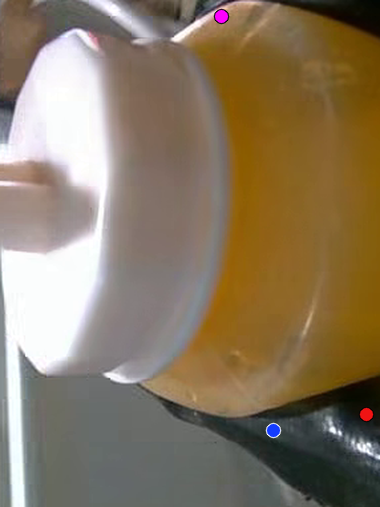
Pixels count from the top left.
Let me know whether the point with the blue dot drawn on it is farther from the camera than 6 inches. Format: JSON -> {"value": false}
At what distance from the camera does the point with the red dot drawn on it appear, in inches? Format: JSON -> {"value_in": 2.2}
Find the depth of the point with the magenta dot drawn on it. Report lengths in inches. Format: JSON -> {"value_in": 2.7}
